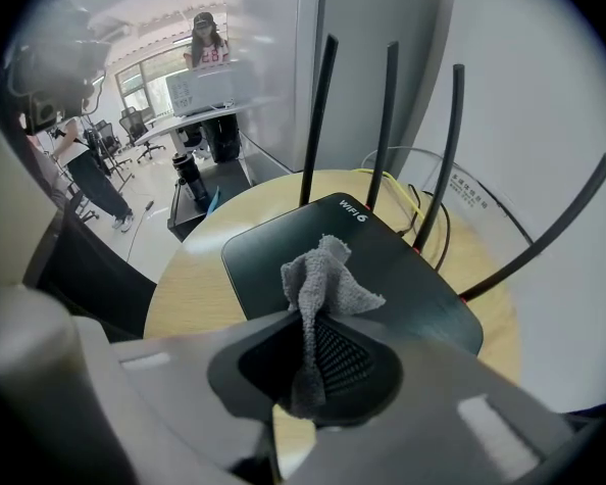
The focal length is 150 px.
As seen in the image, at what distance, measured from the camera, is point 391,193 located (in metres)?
0.28

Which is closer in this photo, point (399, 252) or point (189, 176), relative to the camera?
point (399, 252)

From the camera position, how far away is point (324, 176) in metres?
0.30

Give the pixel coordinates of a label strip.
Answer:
[468,192]

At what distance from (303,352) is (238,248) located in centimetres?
10.7

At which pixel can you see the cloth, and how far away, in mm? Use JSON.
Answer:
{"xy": [324, 274], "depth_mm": 108}

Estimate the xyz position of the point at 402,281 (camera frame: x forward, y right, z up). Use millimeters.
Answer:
(127, 93, -37)

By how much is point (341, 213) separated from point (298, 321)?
0.13m

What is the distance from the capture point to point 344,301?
0.370ft

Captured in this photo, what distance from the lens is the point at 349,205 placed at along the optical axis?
0.18 metres

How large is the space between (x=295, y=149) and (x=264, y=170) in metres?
0.24

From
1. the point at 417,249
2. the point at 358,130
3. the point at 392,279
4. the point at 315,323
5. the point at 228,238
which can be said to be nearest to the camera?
the point at 315,323

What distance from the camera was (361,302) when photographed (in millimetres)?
114

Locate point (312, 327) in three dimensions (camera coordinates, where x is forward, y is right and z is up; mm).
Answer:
(97, 6, -58)

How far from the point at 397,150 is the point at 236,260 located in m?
0.74

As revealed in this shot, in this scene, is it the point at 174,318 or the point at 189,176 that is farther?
the point at 189,176

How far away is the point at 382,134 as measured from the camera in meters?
0.13

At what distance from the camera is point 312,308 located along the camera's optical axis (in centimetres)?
10.0

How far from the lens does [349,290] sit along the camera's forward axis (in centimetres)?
11.3
